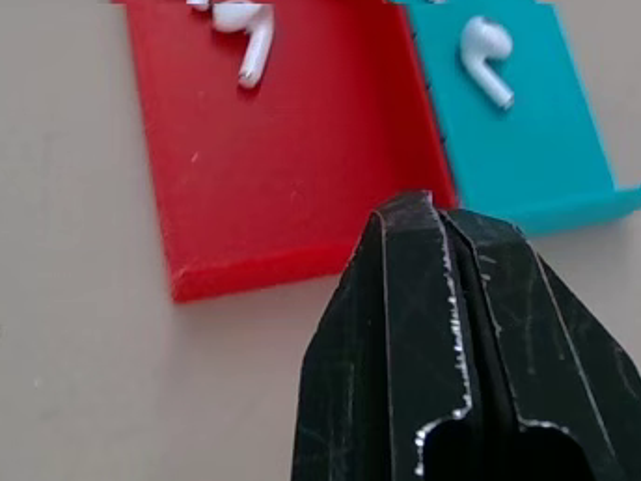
<question>how far is the spot at pixel x=587, y=228 from the spot at pixel x=245, y=17 in real life</question>
<answer>124 millimetres</answer>
<question>What's the camera depth reading for the spot at pixel x=552, y=194?</question>
<answer>226 millimetres</answer>
<question>distance from camera to the spot at pixel x=245, y=17?</question>
<answer>213 millimetres</answer>
<question>the spot at pixel x=589, y=77 vs the spot at pixel x=129, y=84, which is further away</question>
<answer>The spot at pixel x=589, y=77</answer>
<question>Can you tell how far the spot at pixel x=217, y=179 is from the camera?</question>
<answer>205 millimetres</answer>
<question>Which is further off, the spot at pixel x=84, y=373 or the spot at pixel x=587, y=228?</question>
<answer>The spot at pixel x=587, y=228</answer>
<question>Now find how far the spot at pixel x=217, y=179 is from the spot at pixel x=552, y=194.</question>
<answer>103 millimetres</answer>
